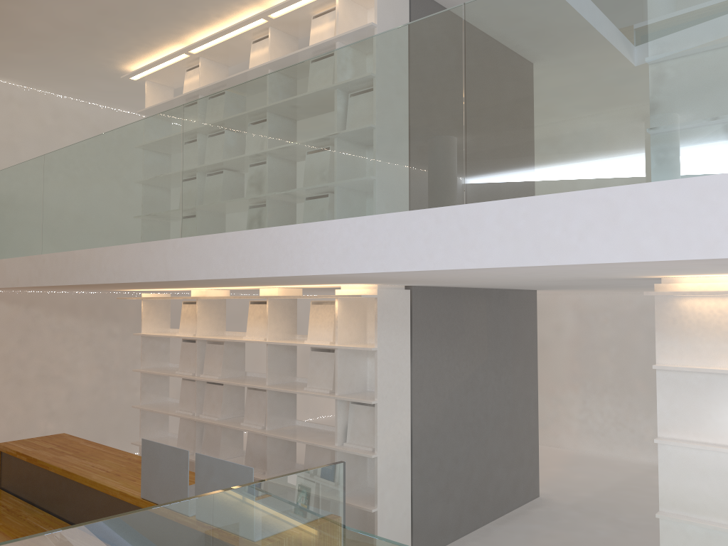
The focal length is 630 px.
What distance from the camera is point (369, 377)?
4374mm

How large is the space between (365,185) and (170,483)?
196 centimetres

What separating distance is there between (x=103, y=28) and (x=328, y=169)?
131 inches

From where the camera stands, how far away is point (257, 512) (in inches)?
91.9

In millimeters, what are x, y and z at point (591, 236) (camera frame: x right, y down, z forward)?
(674, -109, 1870)

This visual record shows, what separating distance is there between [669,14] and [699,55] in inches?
6.4

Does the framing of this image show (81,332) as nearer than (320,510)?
No

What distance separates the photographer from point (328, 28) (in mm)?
4436

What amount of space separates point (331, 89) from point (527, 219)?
1.18 meters

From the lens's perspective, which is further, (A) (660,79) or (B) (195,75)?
(B) (195,75)

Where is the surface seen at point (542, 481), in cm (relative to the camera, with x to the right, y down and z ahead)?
(171, 200, 604)

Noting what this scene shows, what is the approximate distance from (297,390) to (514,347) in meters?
1.97

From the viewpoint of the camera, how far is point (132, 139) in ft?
12.7

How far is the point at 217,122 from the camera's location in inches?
130

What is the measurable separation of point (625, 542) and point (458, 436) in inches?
55.1

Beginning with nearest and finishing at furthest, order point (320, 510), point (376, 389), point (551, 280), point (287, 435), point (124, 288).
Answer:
point (320, 510) → point (551, 280) → point (376, 389) → point (287, 435) → point (124, 288)

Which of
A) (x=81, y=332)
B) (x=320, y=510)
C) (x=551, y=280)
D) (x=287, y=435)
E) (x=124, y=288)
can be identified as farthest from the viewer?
(x=81, y=332)

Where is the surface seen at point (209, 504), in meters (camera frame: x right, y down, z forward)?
(-0.54, 0.81, 2.20)

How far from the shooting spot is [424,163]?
2412mm

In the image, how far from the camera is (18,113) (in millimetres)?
6305

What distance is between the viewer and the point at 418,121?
244cm

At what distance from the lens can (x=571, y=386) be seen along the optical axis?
24.2 ft

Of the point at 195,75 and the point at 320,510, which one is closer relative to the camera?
the point at 320,510
